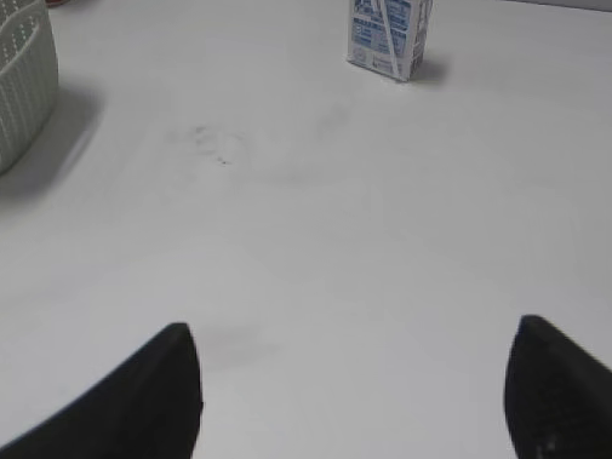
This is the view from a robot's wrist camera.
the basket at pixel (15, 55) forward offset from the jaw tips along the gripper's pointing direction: 0.33m
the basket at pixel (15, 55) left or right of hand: left
